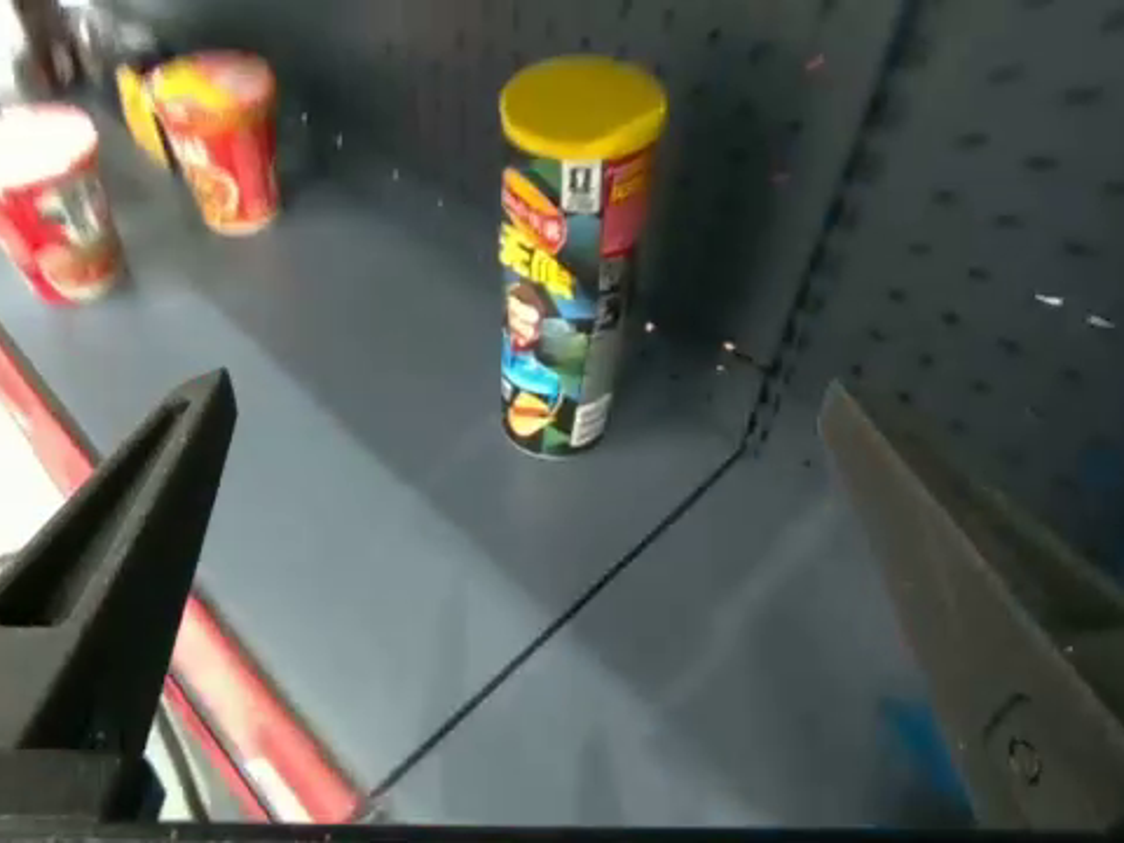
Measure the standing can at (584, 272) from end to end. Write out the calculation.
Real size ≈ 21.5 cm
Edge pixels: (584, 55), (584, 450)
Size in the image = 450 - 55 = 395 px
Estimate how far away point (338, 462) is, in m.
0.461
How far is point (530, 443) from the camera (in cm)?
46.3
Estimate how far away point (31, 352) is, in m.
0.523
